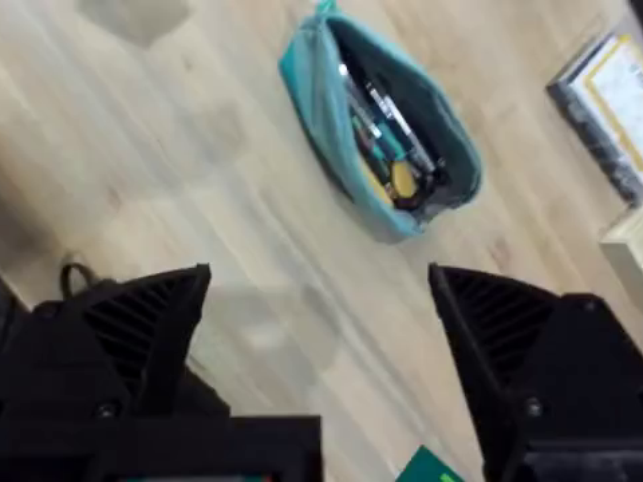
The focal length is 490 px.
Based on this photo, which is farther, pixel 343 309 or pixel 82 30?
pixel 343 309

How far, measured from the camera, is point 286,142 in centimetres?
48.8

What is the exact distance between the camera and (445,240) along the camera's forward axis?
0.55 meters

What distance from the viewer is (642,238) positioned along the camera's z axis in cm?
60.9

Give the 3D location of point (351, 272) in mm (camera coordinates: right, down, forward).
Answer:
(31, 33, 514)

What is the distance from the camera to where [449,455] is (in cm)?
55.9

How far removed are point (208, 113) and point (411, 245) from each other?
0.25 m

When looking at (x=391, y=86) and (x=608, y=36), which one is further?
(x=608, y=36)

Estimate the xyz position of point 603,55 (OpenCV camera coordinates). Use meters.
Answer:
(0.328, -0.216, 0.570)

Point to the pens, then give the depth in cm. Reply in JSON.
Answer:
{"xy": [393, 138], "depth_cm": 48.8}

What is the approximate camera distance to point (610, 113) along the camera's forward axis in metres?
0.57

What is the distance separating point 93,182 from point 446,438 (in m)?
0.46

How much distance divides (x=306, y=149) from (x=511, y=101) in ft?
0.85

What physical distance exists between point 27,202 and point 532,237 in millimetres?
533

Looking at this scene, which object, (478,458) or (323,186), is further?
(478,458)

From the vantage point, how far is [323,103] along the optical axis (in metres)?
0.44

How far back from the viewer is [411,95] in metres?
0.46

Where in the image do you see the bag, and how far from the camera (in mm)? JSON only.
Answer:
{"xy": [417, 201], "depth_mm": 506}

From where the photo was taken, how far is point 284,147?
48.8 centimetres
